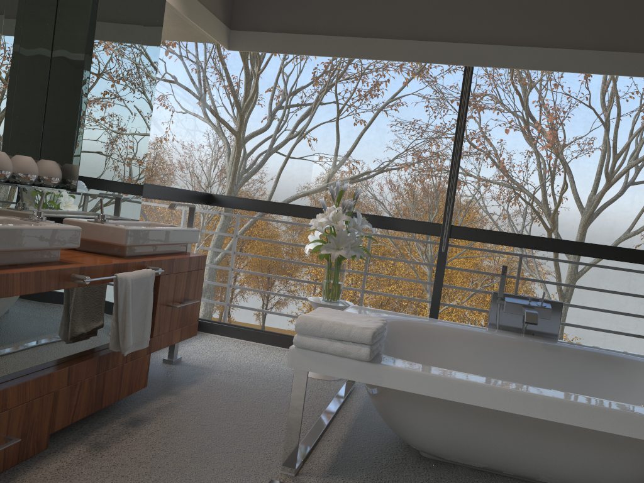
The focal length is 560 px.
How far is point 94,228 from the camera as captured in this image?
260 centimetres

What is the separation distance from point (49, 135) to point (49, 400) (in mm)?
1366

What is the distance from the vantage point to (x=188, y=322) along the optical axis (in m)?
3.18

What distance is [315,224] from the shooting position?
11.4 feet

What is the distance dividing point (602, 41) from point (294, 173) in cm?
360

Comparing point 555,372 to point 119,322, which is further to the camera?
point 555,372

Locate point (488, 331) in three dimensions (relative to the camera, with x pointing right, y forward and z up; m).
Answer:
(0.94, 3.16, -0.54)

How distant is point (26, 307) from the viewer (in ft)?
6.56

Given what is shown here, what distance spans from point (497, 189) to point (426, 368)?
3763 mm

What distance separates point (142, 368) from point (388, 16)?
2.87m

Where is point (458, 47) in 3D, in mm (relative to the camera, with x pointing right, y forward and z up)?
(939, 3847, 1300)

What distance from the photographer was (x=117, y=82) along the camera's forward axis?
2963mm

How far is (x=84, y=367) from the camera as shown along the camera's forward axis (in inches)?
90.6

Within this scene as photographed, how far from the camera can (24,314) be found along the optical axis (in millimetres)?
1997

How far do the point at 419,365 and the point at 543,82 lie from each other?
448cm

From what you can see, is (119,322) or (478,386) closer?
(478,386)

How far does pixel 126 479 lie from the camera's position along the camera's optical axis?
200cm

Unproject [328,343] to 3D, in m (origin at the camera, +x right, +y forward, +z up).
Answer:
(0.03, 2.13, -0.41)

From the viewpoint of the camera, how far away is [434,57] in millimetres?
3884

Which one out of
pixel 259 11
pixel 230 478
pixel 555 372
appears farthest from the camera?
pixel 259 11

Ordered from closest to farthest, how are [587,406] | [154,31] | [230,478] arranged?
[587,406], [230,478], [154,31]

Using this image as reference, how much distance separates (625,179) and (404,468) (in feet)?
53.8

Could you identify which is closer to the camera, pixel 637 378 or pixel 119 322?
pixel 119 322
